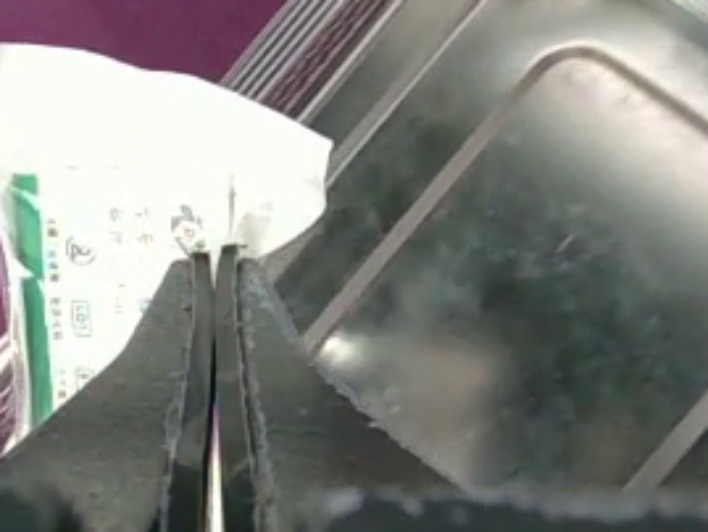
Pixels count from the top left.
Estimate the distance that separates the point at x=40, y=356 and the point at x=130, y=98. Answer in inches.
It comes to 1.6 in.
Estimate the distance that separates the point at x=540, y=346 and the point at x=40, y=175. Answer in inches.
It comes to 7.5 in.
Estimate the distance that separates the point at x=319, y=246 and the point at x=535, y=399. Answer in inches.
It comes to 2.9 in.
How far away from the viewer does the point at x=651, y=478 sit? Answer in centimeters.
About 30.9 cm from the camera.
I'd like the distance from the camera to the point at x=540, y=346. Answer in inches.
It's roughly 12.5 in from the lens.
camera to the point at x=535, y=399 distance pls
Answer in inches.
Approximately 12.4 in.
